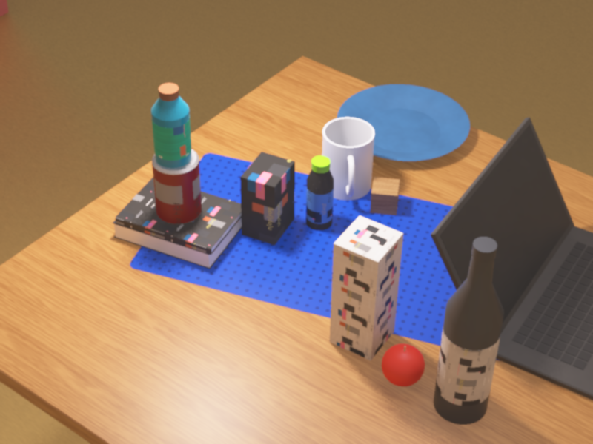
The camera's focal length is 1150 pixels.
Measured across, the bottle at 319,194 comes to 4 centimetres.
From one end to the other, the box at 267,197 is roughly 15 centimetres.
The vector from the plate at 409,120 to the box at 267,197 has a length of 44 centimetres.
Between the plate and the box at 267,197, the lens is nearest to the box.
